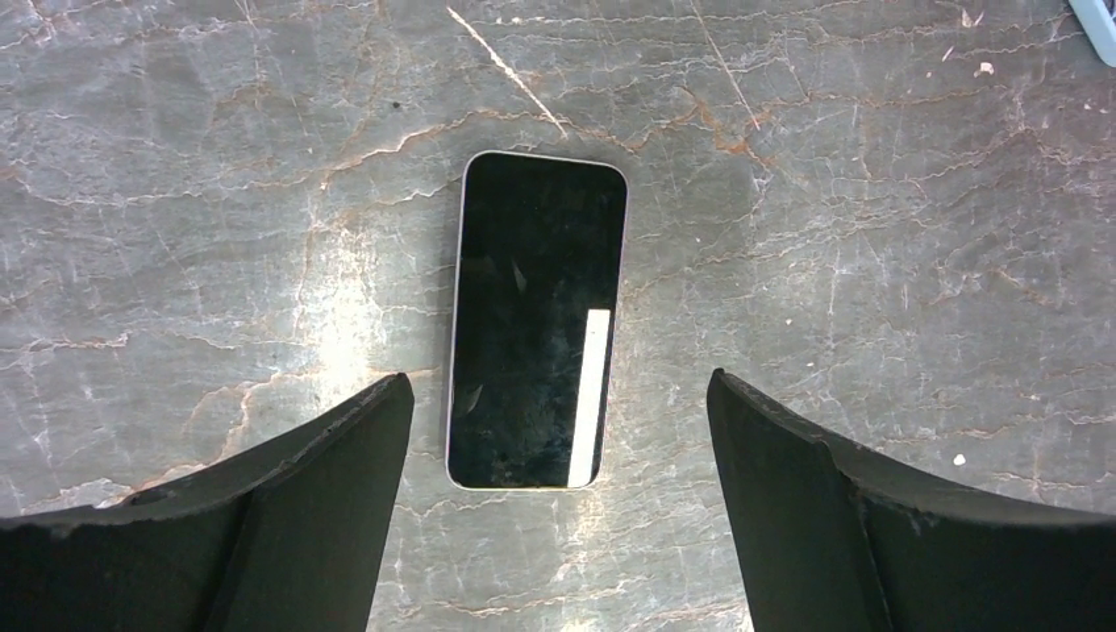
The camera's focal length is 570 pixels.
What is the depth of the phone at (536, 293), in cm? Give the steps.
True span ≈ 14.6 cm
Edge pixels: (521, 488), (547, 157)
Span in the image = √((547 - 521)² + (488 - 157)²) = 332 px
Depth = focal length × true span / span in the image = 570 × 14.6 / 332 = 25.1 cm
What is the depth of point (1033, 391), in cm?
31.2
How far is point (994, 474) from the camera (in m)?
0.32
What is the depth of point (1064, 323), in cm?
30.8
